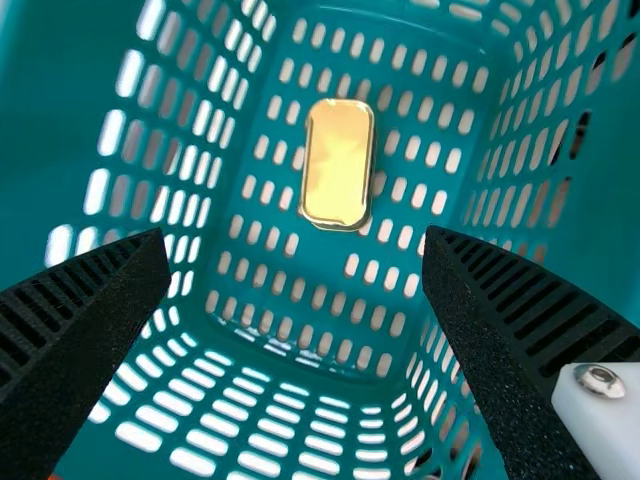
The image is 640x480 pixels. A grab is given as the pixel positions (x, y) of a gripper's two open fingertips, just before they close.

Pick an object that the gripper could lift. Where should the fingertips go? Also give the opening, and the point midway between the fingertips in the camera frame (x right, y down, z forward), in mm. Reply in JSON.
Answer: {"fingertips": [[295, 165], [383, 171]], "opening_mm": 73, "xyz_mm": [16, -54, 322]}

